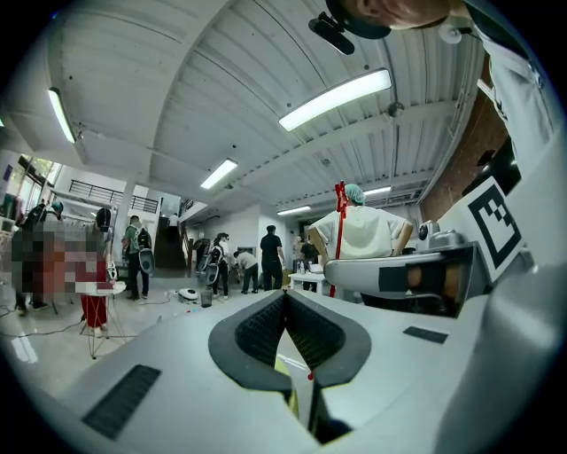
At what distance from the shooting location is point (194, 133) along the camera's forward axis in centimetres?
179.8

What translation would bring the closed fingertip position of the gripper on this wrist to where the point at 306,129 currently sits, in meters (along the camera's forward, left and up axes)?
(1.805, -0.370, 1.650)

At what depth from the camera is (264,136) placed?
6.698 feet

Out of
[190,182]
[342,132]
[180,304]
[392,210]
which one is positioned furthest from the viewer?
[392,210]

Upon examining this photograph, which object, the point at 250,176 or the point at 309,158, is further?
the point at 250,176

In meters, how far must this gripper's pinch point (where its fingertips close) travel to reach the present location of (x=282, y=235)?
5.487

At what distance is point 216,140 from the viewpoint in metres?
2.039

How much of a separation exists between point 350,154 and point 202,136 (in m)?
2.887

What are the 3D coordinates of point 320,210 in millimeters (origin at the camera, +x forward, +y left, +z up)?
(5650, -1564, 653)

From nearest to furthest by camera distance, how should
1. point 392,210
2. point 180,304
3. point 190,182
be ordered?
point 180,304 → point 190,182 → point 392,210

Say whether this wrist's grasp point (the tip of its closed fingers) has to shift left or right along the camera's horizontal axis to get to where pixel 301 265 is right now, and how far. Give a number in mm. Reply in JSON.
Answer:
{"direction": "right", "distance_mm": 337}

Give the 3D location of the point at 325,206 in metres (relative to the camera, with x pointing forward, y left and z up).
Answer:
(5.157, -1.649, 0.777)

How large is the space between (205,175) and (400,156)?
187.92 inches

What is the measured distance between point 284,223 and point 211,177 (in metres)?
3.779

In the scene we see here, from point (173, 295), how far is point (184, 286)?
849 mm

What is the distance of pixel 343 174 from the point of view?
3.162 meters

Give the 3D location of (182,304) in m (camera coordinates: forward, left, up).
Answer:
(2.237, 2.182, -1.706)

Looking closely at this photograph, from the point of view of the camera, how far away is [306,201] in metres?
4.678

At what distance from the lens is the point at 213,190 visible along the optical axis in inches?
156.75

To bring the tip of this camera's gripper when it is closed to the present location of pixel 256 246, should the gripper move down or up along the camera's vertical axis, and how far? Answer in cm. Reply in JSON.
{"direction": "down", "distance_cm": 67.3}

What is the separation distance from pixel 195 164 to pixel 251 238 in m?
3.041

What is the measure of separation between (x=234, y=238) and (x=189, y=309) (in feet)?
11.284

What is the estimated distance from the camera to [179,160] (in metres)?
2.137

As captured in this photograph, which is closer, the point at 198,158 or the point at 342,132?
the point at 342,132

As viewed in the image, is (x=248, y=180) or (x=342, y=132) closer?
(x=342, y=132)

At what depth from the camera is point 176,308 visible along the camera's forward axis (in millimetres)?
2008

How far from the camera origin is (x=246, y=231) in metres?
5.031
